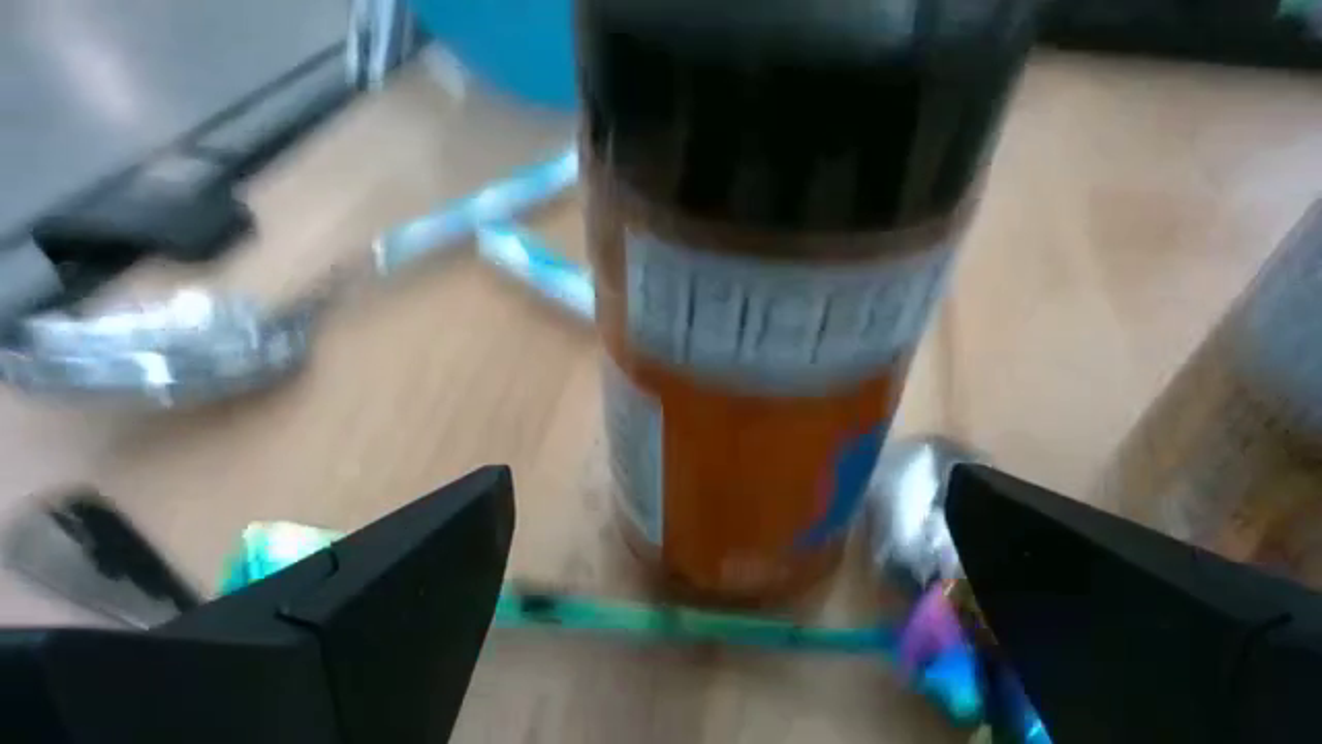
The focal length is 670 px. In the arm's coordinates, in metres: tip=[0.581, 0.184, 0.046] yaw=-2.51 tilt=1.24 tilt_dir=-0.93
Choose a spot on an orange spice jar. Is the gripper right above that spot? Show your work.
Orange spice jar: pixel (796, 311)
Where the gripper would land: (721, 576)
Offset right in the picture ≈ 0.003 m
Offset up in the picture ≈ -0.020 m (as if seen from straight overhead; perspective puts the point's pixel above the landing spot)
Picture right, in the arm's axes = (cos(yaw), sin(yaw)) = (cos(-2.51), sin(-2.51)) = (-0.807, -0.590)
Picture up, in the arm's axes = (-sin(yaw), cos(yaw)) = (0.590, -0.807)
Move = offset right · picture right + offset up · picture up = 0.003 · (-0.807, -0.590) + (-0.020) · (0.590, -0.807) = (-0.014, 0.014) m
Target = tip + move = (0.581, 0.184) + (-0.014, 0.014) = (0.567, 0.198) m
Length of the move = √((-0.014)² + 0.014²) = 0.01980 m
Lined up (within 0.02 m)? 0.01980 < 0.02, so yes
